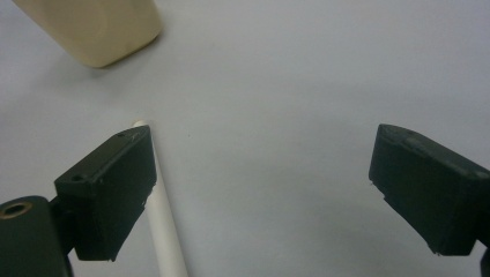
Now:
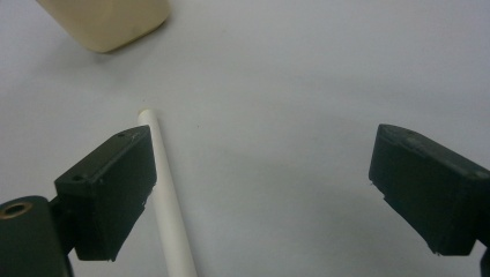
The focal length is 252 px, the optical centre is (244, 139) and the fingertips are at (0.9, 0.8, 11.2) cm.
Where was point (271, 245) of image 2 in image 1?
[261, 245]
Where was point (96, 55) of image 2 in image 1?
[92, 71]
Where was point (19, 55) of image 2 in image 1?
[18, 72]
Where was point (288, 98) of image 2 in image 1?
[280, 105]
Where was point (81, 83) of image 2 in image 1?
[77, 97]
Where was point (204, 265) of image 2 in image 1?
[195, 266]
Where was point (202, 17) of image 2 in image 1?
[193, 32]
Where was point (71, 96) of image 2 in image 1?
[68, 109]
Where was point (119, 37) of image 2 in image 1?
[114, 52]
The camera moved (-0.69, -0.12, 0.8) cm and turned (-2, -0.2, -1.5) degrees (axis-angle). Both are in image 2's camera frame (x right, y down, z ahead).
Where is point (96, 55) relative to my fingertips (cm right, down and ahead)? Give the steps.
In image 1: (92, 71)
Lens distortion: small
Corrected for the turn = (92, 71) rotated by (2, 0.2, 1.5) degrees = (94, 58)
Parallax in y = 58 - 55 = 3 px, too small to triangulate
Depth: about 21.3 cm
Right of the camera = (x - centre x) * depth / focal length = (96 - 244) * 21.3 / 252 = -12.5 cm
Down from the camera = (y - centre y) * depth / focal length = (55 - 139) * 21.3 / 252 = -7.1 cm
From the fingertips = (right, down, depth) - fingertips = (-12.5, -7.1, 21.3) - (0.9, 0.8, 11.2) = (-13.4, -7.9, 10.1) cm
Would the fingertips close on that exact spot? no
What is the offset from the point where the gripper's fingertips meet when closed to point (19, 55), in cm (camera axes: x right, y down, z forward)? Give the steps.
In image 1: (18, 72)
Lens distortion: small
Corrected for the turn = (18, 72) rotated by (2, 0.2, 1.5) degrees = (19, 57)
Parallax in y = 57 - 55 = 2 px, too small to triangulate
Depth: about 23.5 cm
Right of the camera: about -21.2 cm
Down from the camera: about -7.9 cm
From the fingertips = (right, down, depth) - fingertips = (-21.2, -7.9, 23.5) - (0.9, 0.8, 11.2) = (-22.1, -8.7, 12.3) cm
Would the fingertips close on that exact spot? no
